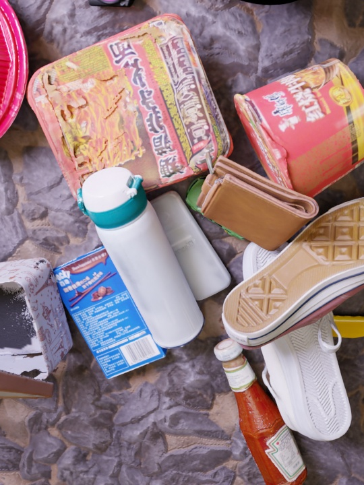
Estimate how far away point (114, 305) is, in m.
0.75
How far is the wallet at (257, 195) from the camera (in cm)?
62.9
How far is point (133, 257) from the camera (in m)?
0.64
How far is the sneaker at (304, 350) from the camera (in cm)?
73.5
